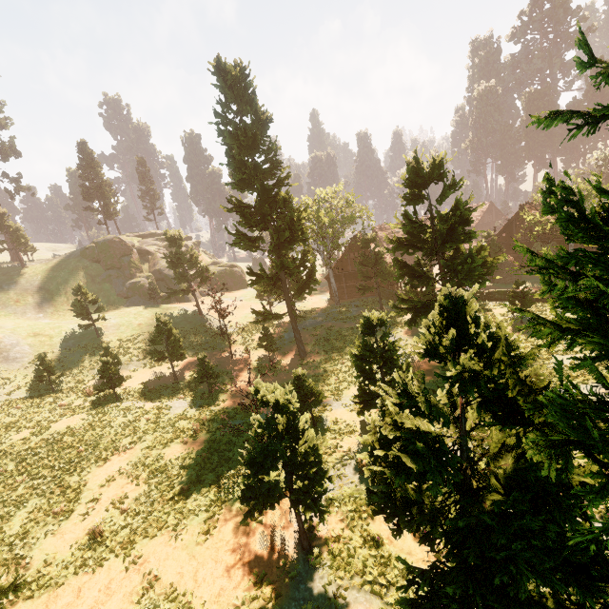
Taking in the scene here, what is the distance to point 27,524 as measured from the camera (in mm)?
13156

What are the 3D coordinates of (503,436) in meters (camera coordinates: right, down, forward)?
(3.62, 2.40, 5.54)

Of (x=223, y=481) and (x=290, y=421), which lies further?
(x=223, y=481)

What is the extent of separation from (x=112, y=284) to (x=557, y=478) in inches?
2044

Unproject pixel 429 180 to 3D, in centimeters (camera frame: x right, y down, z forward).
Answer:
(774, -768, 1883)

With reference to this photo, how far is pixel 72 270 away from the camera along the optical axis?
44.5m

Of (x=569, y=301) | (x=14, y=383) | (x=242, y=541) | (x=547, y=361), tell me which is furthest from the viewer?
(x=14, y=383)

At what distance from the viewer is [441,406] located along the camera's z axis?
519 cm

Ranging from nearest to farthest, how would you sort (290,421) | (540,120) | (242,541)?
(540,120), (290,421), (242,541)

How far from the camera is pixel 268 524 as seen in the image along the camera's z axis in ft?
37.8

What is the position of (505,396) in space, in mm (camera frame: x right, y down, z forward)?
(3145, 1435, 4758)

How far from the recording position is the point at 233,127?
2241 centimetres

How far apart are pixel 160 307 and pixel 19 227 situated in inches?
956

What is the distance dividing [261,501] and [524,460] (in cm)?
712

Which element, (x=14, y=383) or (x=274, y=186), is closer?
(x=274, y=186)

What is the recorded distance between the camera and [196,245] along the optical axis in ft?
224

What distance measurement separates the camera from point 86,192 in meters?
50.0

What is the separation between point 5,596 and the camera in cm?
886

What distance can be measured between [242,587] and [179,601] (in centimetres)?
201

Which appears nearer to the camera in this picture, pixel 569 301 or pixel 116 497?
pixel 569 301

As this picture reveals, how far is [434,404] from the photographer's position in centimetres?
513

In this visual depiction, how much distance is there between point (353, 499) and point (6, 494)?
16342mm

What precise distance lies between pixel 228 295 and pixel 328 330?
83.2 ft
